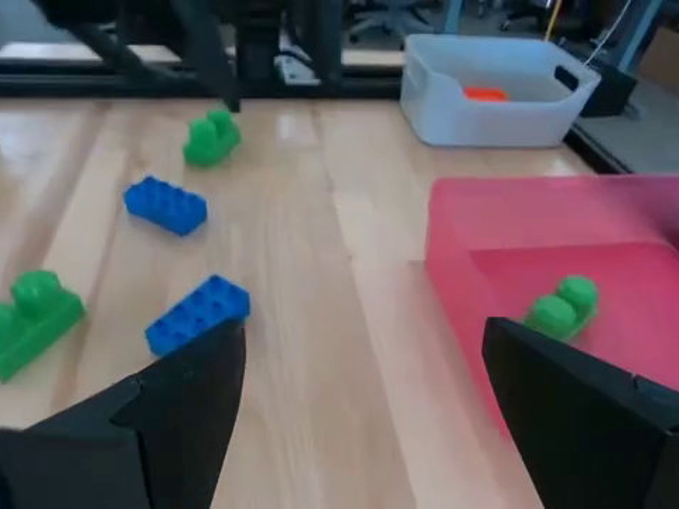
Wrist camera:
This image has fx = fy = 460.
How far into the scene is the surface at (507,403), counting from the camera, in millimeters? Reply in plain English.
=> In this image, the depth of the surface at (507,403) is roughly 96 mm.
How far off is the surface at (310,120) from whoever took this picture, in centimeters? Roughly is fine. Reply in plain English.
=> The surface at (310,120) lies at roughly 53 cm from the camera.
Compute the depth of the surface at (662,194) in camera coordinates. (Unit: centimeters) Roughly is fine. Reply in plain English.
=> Along the camera's viewing axis, the surface at (662,194) is 38 cm out.
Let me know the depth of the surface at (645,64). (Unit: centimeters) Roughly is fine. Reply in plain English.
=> The estimated depth of the surface at (645,64) from the camera is 296 cm.
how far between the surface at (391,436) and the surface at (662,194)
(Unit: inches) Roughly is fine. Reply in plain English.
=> From the surface at (391,436) to the surface at (662,194) it is 12 in.
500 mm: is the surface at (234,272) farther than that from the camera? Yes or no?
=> no
